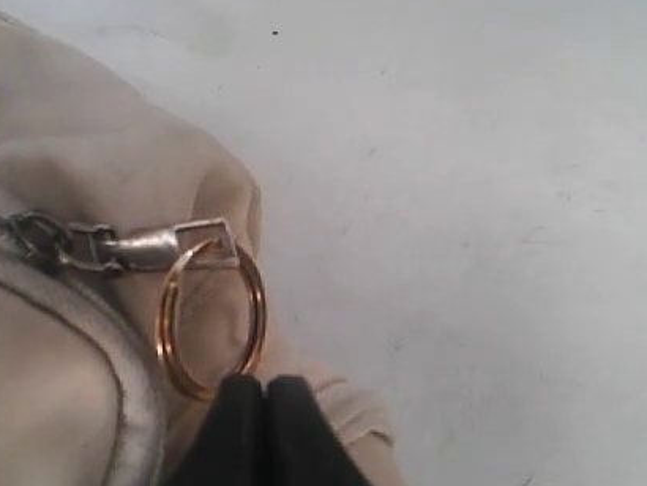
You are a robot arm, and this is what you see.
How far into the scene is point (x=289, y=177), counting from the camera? 31.5 centimetres
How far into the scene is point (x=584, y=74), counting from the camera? 36.6 centimetres
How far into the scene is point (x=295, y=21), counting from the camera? 36.9 centimetres
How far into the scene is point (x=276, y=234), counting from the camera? 29.8 centimetres
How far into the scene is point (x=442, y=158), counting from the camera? 32.9 centimetres
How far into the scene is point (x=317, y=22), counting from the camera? 37.1 centimetres
